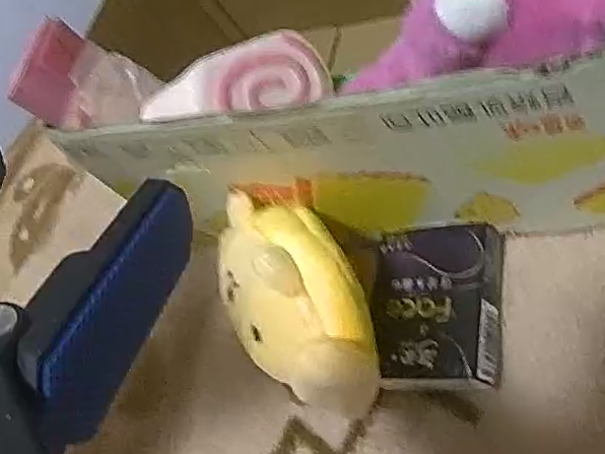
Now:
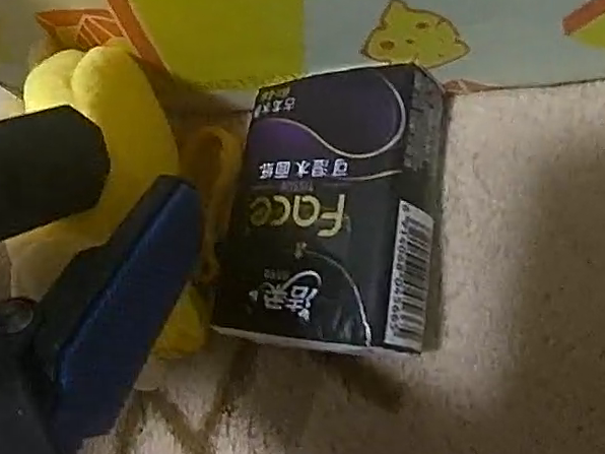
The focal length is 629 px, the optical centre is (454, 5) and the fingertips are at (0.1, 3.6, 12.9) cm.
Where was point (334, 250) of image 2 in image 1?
[445, 329]
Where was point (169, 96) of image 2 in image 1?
[338, 239]
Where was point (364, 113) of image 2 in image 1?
[457, 251]
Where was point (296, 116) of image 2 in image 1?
[414, 252]
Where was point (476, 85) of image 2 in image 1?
[520, 232]
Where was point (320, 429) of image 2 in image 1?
[426, 438]
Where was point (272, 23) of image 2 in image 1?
[407, 202]
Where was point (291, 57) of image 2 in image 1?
[413, 217]
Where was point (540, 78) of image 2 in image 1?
[558, 228]
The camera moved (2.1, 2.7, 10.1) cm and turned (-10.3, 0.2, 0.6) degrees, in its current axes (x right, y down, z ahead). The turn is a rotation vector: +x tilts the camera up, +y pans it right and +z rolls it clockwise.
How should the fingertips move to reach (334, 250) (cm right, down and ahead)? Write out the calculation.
In image 1: (445, 329)
Lens distortion: large, but it has little effect on this depth
Without the rotation = (445, 329) rotated by (10.3, -0.2, -0.6) degrees = (446, 197)
Disparity in x = 446 - 334 = 112 px
Pixels from centre = 446 - 454 = -8 px
Depth = (focal length × move right - pixels from centre × move ahead) / disparity = (629 × 2.1 - (-8) × 10.1) / 112 = (1320.9 - (-80.8)) / 112 = 1401.7 / 112 = 12.5 cm
Right of the camera ≈ -2.6 cm
Down from the camera ≈ 5.2 cm
Offset = (right, down, depth) - fingertips = (-2.6, 5.2, 12.5) - (0.1, 3.6, 12.9) = (-2.7, 1.6, -0.4) cm
If I closed now, would that point be between the fingertips? maybe
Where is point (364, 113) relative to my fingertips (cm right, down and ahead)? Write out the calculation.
In image 1: (457, 251)
Lens distortion: large, but it has little effect on this depth
Without the rotation = (457, 251) rotated by (10.3, -0.2, -0.6) degrees = (457, 128)
Disparity in x = 457 - 364 = 93 px
Pixels from centre = 457 - 454 = 3 px
Depth = (focal length × move right - pixels from centre × move ahead) / disparity = (629 × 2.1 - 3 × 10.1) / 93 = (1320.9 - 30.3) / 93 = 1290.6 / 93 = 13.9 cm
Right of the camera = (x - centre x) × depth / focal length = (364 - 454) × 13.9 / 629 = -2.0 cm
Down from the camera = (y - centre y) × depth / focal length = (113 - 5) × 13.9 / 629 = 2.4 cm
Offset = (right, down, depth) - fingertips = (-2.0, 2.4, 13.9) - (0.1, 3.6, 12.9) = (-2.1, -1.2, 1.0) cm
If I closed now, would that point be between the fingertips? maybe
